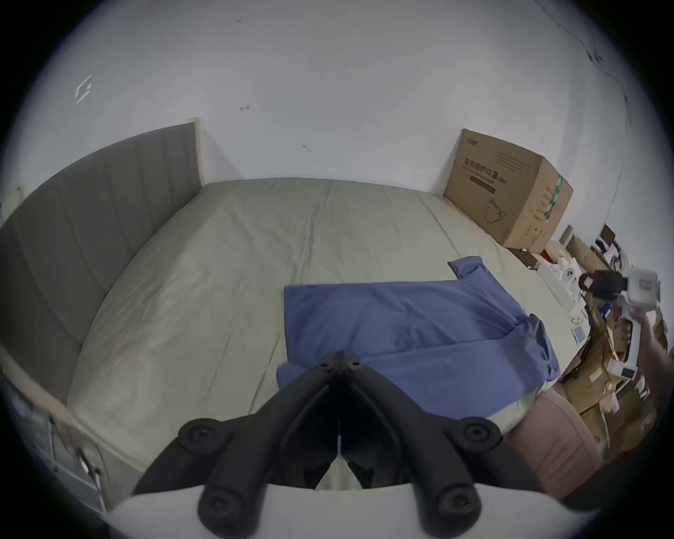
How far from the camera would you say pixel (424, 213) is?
0.848 meters

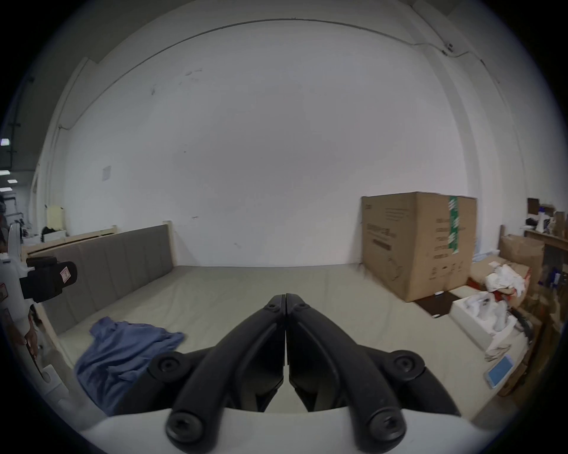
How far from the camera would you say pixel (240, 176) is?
1.137 meters

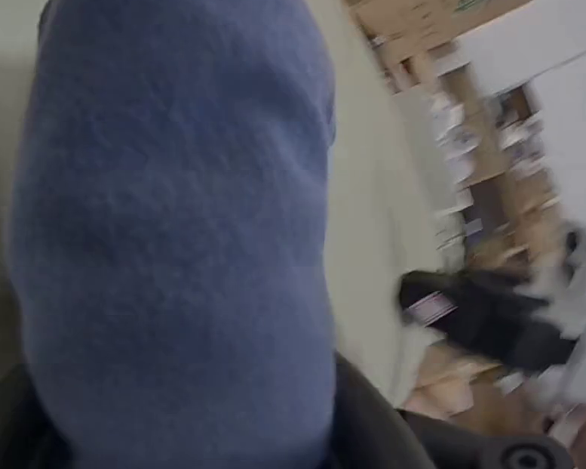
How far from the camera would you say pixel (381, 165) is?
0.605 meters

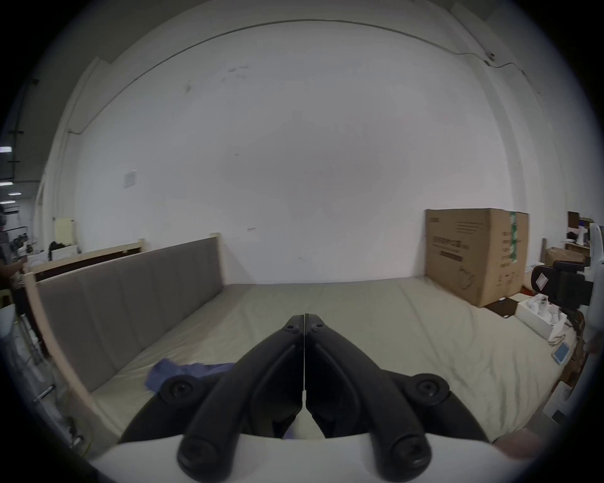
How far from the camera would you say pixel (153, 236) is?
1.254 meters

